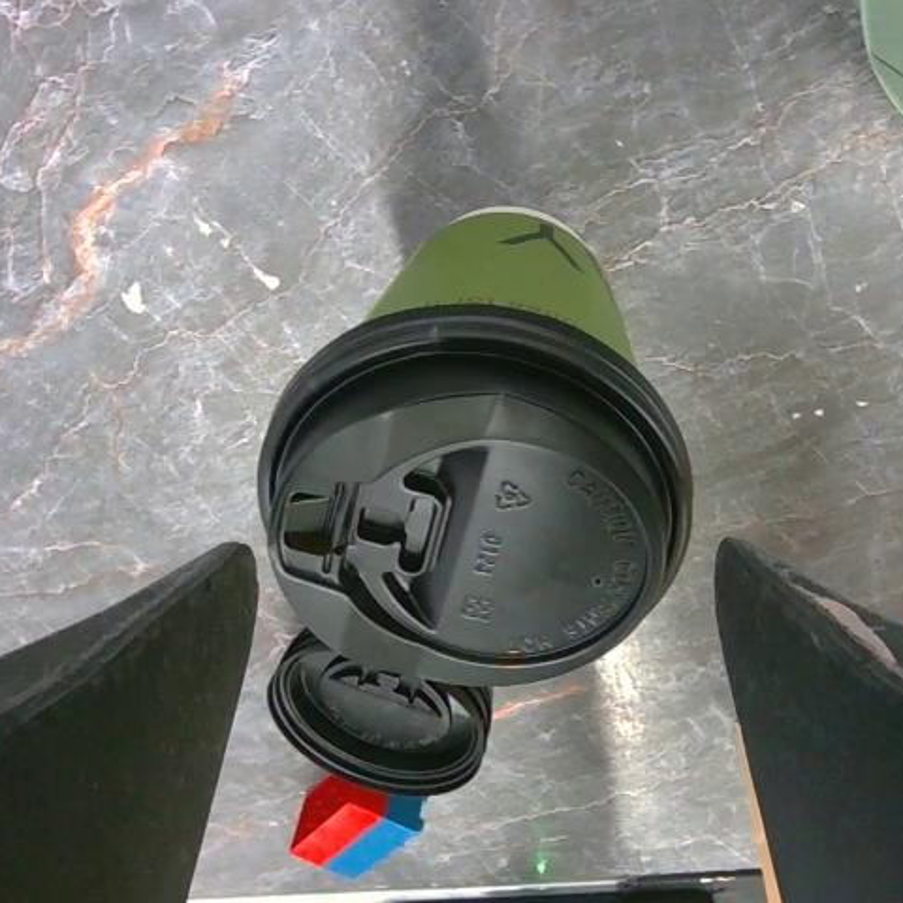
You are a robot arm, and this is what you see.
What's the approach distance from the fingertips to the black lid at (x=476, y=478) in millimetres?
12 mm.

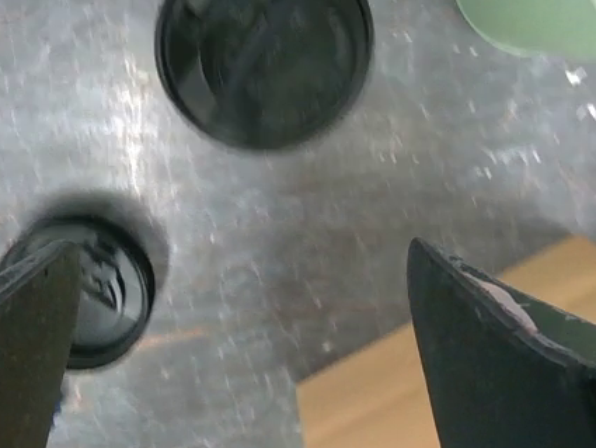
What's the approach distance from the fingertips to the green cup at (x=547, y=0)?
a: 137 mm
b: 287 mm
a

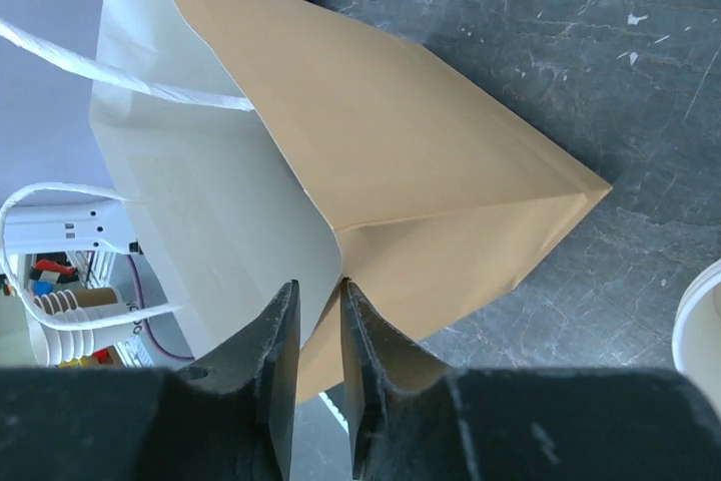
What's the approach distance from the fingertips to the paper bag at (x=449, y=194)?
a: 46 mm
b: 66 mm
a

